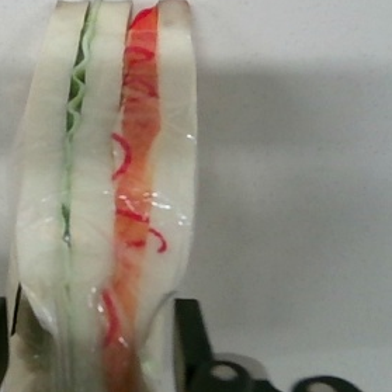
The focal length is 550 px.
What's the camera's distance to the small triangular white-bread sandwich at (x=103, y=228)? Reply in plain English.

It's 143 mm away.

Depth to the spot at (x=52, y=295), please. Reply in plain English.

Roughly 136 mm.

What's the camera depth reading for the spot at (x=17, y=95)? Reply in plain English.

Maybe 191 mm.

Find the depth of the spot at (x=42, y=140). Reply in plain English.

Roughly 149 mm.

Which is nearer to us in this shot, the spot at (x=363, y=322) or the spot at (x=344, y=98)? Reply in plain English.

The spot at (x=344, y=98) is closer.

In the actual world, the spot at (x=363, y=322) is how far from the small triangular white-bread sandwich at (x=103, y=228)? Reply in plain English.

About 146 mm.

